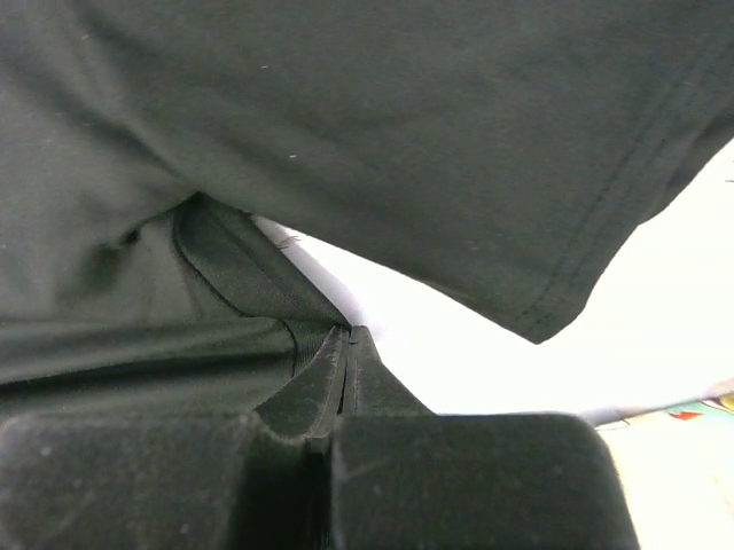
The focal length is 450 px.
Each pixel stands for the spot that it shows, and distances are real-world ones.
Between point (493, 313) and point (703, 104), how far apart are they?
0.248ft

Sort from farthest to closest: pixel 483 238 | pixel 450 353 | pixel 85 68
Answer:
1. pixel 450 353
2. pixel 483 238
3. pixel 85 68

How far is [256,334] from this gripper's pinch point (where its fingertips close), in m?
0.031

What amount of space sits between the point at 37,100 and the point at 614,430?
0.653 feet

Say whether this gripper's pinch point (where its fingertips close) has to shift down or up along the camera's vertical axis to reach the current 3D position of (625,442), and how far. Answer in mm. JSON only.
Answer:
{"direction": "down", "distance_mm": 38}

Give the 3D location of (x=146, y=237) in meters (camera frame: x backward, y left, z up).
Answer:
(-0.130, 0.065, 0.012)

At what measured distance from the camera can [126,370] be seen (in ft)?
0.510

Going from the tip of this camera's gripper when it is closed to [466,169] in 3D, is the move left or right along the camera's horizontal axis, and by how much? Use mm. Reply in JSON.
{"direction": "right", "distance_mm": 31}

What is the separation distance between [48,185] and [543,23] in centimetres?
13.0

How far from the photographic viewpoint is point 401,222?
12.5cm

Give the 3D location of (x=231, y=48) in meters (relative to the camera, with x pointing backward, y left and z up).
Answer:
(-0.103, 0.032, 0.053)

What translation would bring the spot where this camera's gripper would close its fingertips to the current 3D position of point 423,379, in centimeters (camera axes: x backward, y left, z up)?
(-1.1, -2.5, -1.7)

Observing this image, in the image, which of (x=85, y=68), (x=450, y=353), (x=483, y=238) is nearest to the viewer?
(x=85, y=68)

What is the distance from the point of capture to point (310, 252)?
138 millimetres

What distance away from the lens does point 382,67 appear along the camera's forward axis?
106 mm

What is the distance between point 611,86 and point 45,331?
0.599 ft

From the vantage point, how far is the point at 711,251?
13.3cm

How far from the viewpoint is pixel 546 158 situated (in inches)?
4.68

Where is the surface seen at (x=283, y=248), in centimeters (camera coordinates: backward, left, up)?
(-13.8, 2.6, 0.9)

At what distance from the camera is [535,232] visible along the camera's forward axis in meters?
0.128

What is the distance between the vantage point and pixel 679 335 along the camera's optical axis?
0.484ft

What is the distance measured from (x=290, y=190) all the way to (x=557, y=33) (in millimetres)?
75

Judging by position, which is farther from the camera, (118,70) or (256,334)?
(256,334)

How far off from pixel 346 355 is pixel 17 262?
0.101 metres

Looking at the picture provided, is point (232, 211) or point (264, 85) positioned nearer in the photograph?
point (264, 85)

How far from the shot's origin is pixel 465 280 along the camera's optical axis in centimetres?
13.2
